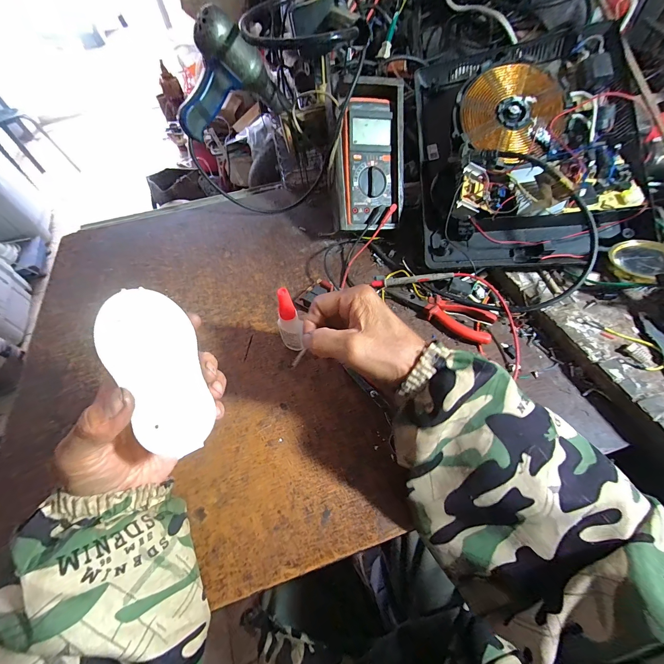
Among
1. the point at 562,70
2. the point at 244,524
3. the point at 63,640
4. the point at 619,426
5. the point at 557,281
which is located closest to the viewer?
the point at 63,640

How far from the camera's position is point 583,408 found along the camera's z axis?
33.8 cm

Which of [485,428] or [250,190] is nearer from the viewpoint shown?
[485,428]

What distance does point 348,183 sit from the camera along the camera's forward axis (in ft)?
1.489

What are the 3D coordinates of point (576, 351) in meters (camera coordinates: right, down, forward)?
(0.291, 0.023, 0.353)

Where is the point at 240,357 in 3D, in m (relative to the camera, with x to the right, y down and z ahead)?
(-0.118, 0.033, 0.382)

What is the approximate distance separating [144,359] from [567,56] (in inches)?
28.19

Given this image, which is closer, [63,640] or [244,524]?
[63,640]

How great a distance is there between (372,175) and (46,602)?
549mm

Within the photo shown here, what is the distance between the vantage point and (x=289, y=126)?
18.48 inches

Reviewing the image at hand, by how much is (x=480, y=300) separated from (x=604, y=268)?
154 millimetres

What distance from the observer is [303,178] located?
1.861ft

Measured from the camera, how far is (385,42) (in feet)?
1.813

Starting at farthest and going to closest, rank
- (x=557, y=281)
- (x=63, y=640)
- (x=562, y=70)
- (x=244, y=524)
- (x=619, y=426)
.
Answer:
(x=562, y=70)
(x=557, y=281)
(x=619, y=426)
(x=244, y=524)
(x=63, y=640)

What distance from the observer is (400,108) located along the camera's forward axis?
43.7 cm

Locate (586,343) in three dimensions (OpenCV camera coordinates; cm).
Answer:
(30.0, 1.3, 34.9)

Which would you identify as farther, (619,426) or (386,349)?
(619,426)

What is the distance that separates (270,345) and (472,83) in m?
0.487

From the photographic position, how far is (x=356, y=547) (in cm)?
27.0

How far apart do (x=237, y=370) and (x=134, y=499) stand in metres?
0.167

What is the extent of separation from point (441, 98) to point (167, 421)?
0.608 m

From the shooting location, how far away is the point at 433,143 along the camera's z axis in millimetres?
495

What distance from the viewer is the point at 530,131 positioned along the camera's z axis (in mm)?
437
